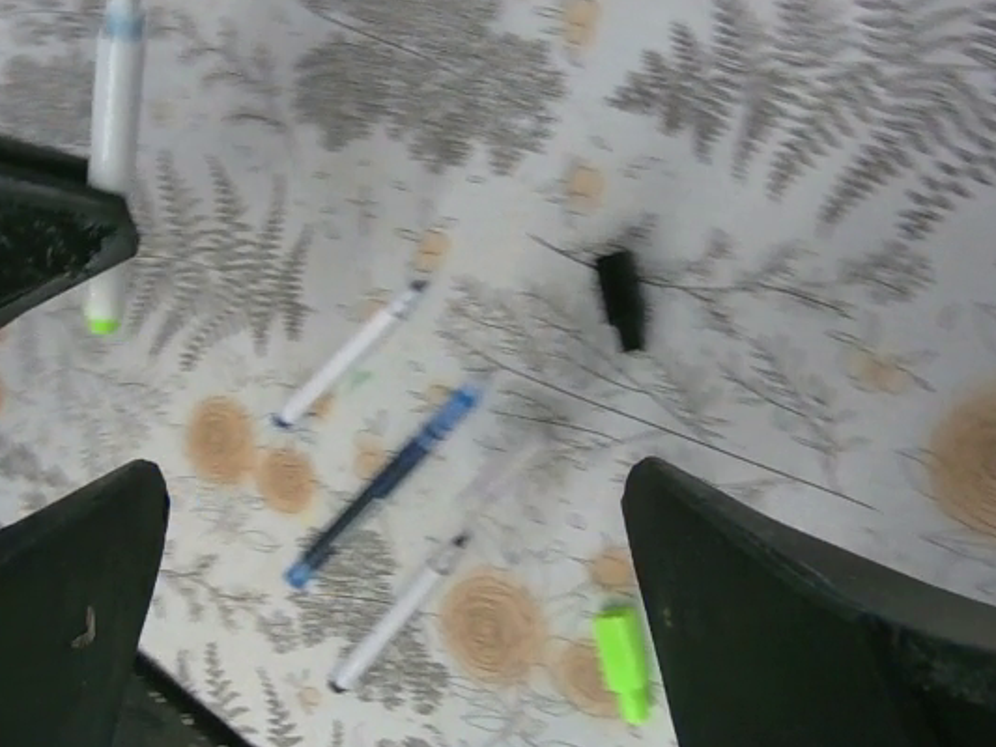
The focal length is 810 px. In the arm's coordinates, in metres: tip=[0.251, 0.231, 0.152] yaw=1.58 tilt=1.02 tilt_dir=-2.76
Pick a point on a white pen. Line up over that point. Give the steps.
White pen: pixel (398, 307)
Spot straight below the gripper: (619, 445)
Offset right in the image ≈ -0.083 m
Offset up in the image ≈ 0.052 m
Image right, in the arm's axes = (cos(yaw), sin(yaw)) = (cos(1.58), sin(1.58)) = (-0.009, 1.000)
Image up, in the arm's axes = (-sin(yaw), cos(yaw)) = (-1.000, -0.009)
Move = offset right · image right + offset up · image up = -0.083 · (-0.009, 1.000) + 0.052 · (-1.000, -0.009) = (-0.051, -0.083) m
New position = tip + move = (0.251, 0.231) + (-0.051, -0.083) = (0.200, 0.148) m
Length of the move = √((-0.051)² + (-0.083)²) = 0.097 m
Lined up before moving (within 0.02 m)? 0.097 ≥ 0.02, so no
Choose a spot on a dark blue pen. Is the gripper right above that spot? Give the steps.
Dark blue pen: pixel (438, 428)
Spot straight below the gripper: (619, 445)
Offset right in the image ≈ -0.065 m
Offset up in the image ≈ 0.005 m
Image right, in the arm's axes = (cos(yaw), sin(yaw)) = (cos(1.58), sin(1.58)) = (-0.009, 1.000)
Image up, in the arm's axes = (-sin(yaw), cos(yaw)) = (-1.000, -0.009)
Move = offset right · image right + offset up · image up = -0.065 · (-0.009, 1.000) + 0.005 · (-1.000, -0.009) = (-0.004, -0.065) m
New position = tip + move = (0.251, 0.231) + (-0.004, -0.065) = (0.247, 0.166) m
Length of the move = √((-0.004)² + (-0.065)²) = 0.065 m
Lined up (within 0.02 m)? 0.065 ≥ 0.02, so no
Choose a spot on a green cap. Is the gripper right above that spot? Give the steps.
Green cap: pixel (619, 628)
Spot straight below the gripper: (619, 445)
Offset right in the image ≈ 0.002 m
Offset up in the image ≈ -0.060 m
Image right, in the arm's axes = (cos(yaw), sin(yaw)) = (cos(1.58), sin(1.58)) = (-0.009, 1.000)
Image up, in the arm's axes = (-sin(yaw), cos(yaw)) = (-1.000, -0.009)
Move = offset right · image right + offset up · image up = 0.002 · (-0.009, 1.000) + (-0.060) · (-1.000, -0.009) = (0.060, 0.003) m
New position = tip + move = (0.251, 0.231) + (0.060, 0.003) = (0.311, 0.234) m
Length of the move = √(0.060² + 0.003²) = 0.060 m
Lined up (within 0.02 m)? 0.060 ≥ 0.02, so no
